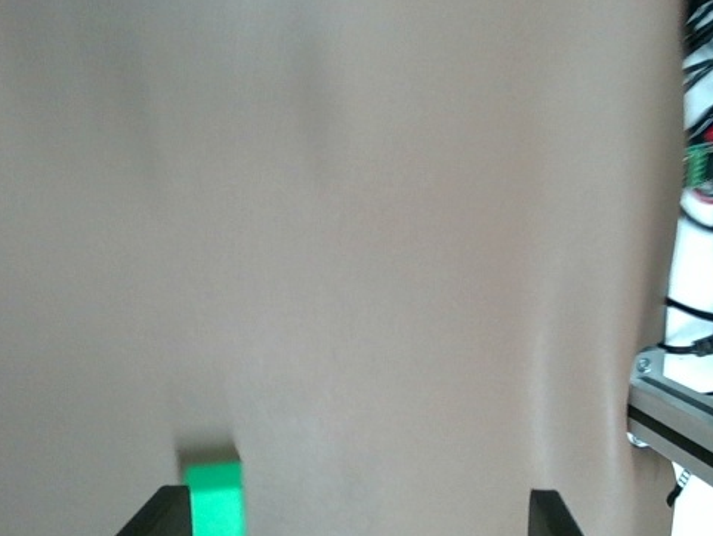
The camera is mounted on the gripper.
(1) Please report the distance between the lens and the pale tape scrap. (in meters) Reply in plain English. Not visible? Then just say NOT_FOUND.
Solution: NOT_FOUND
